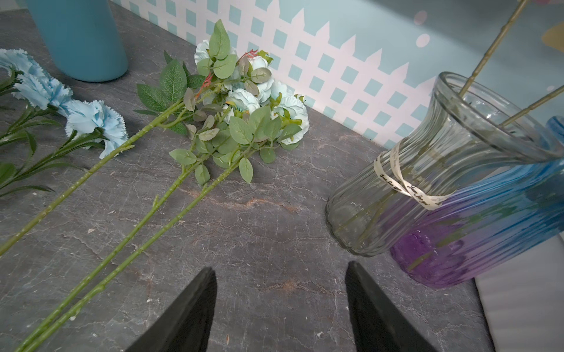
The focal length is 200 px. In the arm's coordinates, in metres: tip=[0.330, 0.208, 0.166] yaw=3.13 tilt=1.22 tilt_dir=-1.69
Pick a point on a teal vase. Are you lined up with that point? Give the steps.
Teal vase: pixel (75, 25)
Going straight down, the gripper lands at: (237, 326)
Offset right in the picture: about -0.288 m
Offset up in the picture: about 0.301 m
Picture right, in the arm's axes = (cos(yaw), sin(yaw)) = (cos(3.13), sin(3.13)) = (-1.000, 0.012)
Picture up, in the arm's axes = (-sin(yaw), cos(yaw)) = (-0.012, -1.000)
Move = offset right * picture right + offset up * picture up = -0.288 * (-1.000, 0.012) + 0.301 * (-0.012, -1.000) = (0.284, -0.304) m
Goal = tip + move = (0.330, 0.208) + (0.284, -0.304) = (0.614, -0.096) m
Distance to move = sqrt(0.284^2 + (-0.304)^2) = 0.416 m
Lined up (within 0.02 m)? 0.416 >= 0.02, so no
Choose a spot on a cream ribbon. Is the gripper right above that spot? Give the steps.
Cream ribbon: pixel (431, 202)
Going straight down, the gripper lands at: (237, 326)
Offset right in the picture: about 0.167 m
Offset up in the picture: about 0.088 m
Picture right, in the arm's axes = (cos(yaw), sin(yaw)) = (cos(3.13), sin(3.13)) = (-1.000, 0.012)
Picture up, in the arm's axes = (-sin(yaw), cos(yaw)) = (-0.012, -1.000)
Move = offset right * picture right + offset up * picture up = 0.167 * (-1.000, 0.012) + 0.088 * (-0.012, -1.000) = (-0.168, -0.086) m
Goal = tip + move = (0.330, 0.208) + (-0.168, -0.086) = (0.162, 0.122) m
Distance to move = sqrt((-0.168)^2 + (-0.086)^2) = 0.189 m
Lined up (within 0.02 m)? 0.189 >= 0.02, so no
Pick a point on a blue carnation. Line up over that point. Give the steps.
Blue carnation: pixel (87, 115)
Going straight down, the gripper lands at: (237, 326)
Offset right in the picture: about -0.218 m
Offset up in the picture: about 0.180 m
Picture right, in the arm's axes = (cos(yaw), sin(yaw)) = (cos(3.13), sin(3.13)) = (-1.000, 0.012)
Picture up, in the arm's axes = (-sin(yaw), cos(yaw)) = (-0.012, -1.000)
Move = offset right * picture right + offset up * picture up = -0.218 * (-1.000, 0.012) + 0.180 * (-0.012, -1.000) = (0.216, -0.183) m
Goal = tip + move = (0.330, 0.208) + (0.216, -0.183) = (0.546, 0.025) m
Distance to move = sqrt(0.216^2 + (-0.183)^2) = 0.283 m
Lined up before the move (within 0.02 m)? 0.283 >= 0.02, so no
